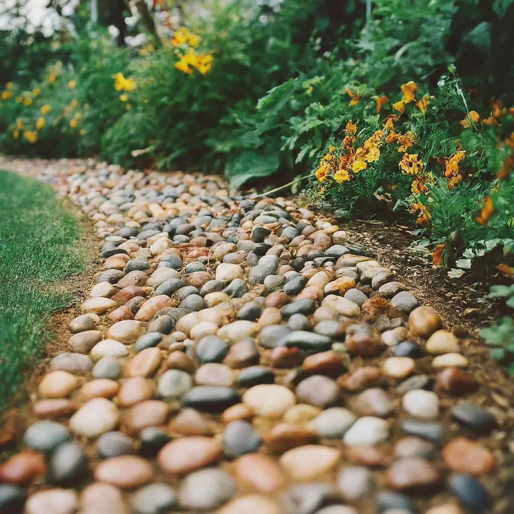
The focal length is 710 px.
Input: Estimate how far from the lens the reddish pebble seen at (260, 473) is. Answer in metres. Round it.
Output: Roughly 0.8 meters from the viewpoint.
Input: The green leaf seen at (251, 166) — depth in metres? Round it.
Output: I'd say 1.7 meters.
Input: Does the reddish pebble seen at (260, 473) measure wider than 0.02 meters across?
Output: yes
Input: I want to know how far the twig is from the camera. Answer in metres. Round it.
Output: Close to 1.6 meters.
